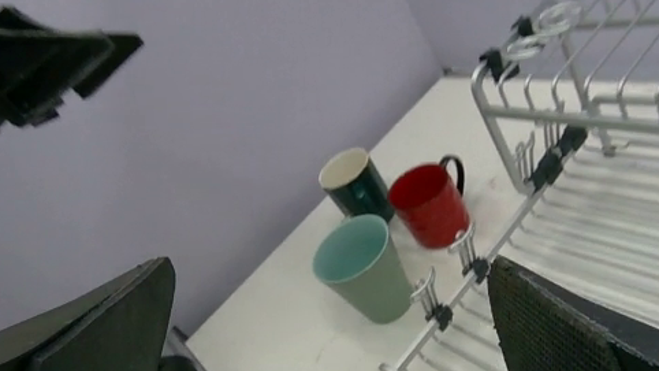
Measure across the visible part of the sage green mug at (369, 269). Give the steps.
Physical span ~ 9.0 cm
Opposite edges: (346, 299), (392, 241)
Apparent span = sqrt((392 - 346)**2 + (299 - 241)**2) = 74 px
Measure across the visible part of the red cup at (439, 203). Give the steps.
Physical span ~ 8.4 cm
Opposite edges: (401, 217), (461, 196)
Apparent span = sqrt((461 - 401)**2 + (217 - 196)**2) = 64 px
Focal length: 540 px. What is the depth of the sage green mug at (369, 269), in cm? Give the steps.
Distance = focal length * physical span / apparent span = 540 * 9.0 / 74 = 65.7 cm
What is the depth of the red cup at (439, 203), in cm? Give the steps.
Distance = focal length * physical span / apparent span = 540 * 8.4 / 64 = 70.9 cm
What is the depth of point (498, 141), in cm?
56.0
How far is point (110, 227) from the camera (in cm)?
83.0
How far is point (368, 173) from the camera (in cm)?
77.1
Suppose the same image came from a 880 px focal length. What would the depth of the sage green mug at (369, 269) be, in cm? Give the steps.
Distance = focal length * physical span / apparent span = 880 * 9.0 / 74 = 107.0 cm
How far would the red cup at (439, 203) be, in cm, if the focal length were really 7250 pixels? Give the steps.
Distance = focal length * physical span / apparent span = 7250 * 8.4 / 64 = 951.6 cm
